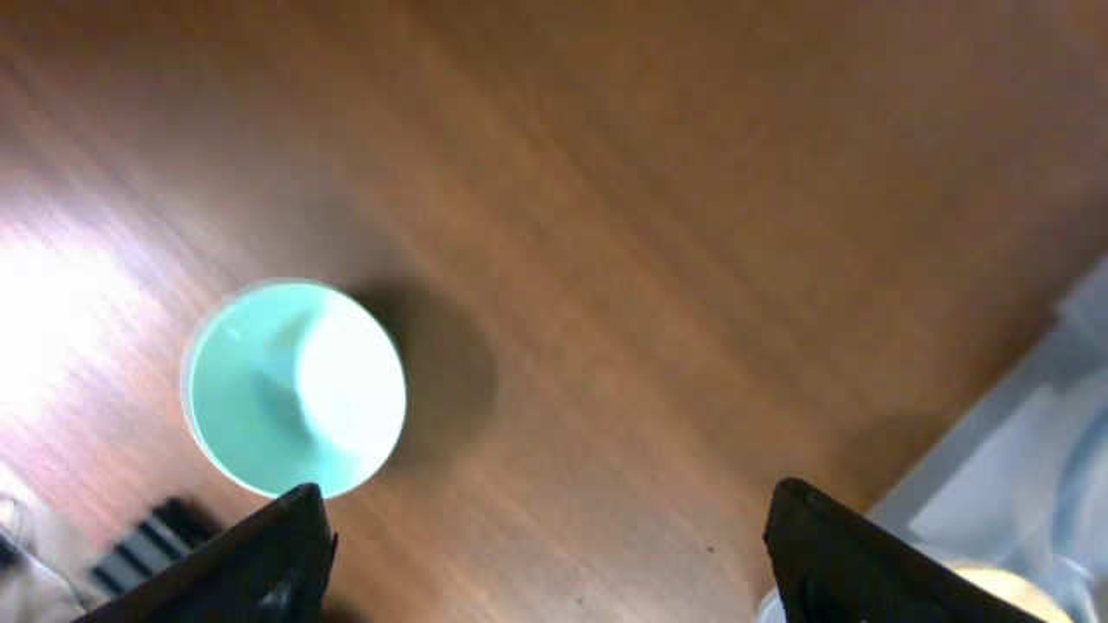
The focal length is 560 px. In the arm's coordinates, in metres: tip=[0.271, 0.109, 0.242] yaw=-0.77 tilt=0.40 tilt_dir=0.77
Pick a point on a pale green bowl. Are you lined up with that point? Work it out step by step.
Pale green bowl: pixel (295, 374)
Going straight down, the gripper lands at: (547, 344)
Offset right in the image ≈ -0.157 m
Offset up in the image ≈ -0.021 m
Image right, in the arm's axes = (cos(yaw), sin(yaw)) = (cos(-0.77), sin(-0.77)) = (0.718, -0.696)
Image up, in the arm's axes = (-sin(yaw), cos(yaw)) = (0.696, 0.718)
Move = offset right × image right + offset up × image up = -0.157 × (0.718, -0.696) + (-0.021) × (0.696, 0.718) = (-0.127, 0.094) m
Target = tip + move = (0.271, 0.109) + (-0.127, 0.094) = (0.144, 0.203) m
Distance to move = √((-0.127)² + 0.094²) = 0.158 m
Lined up (within 0.02 m)? 0.158 ≥ 0.02, so no
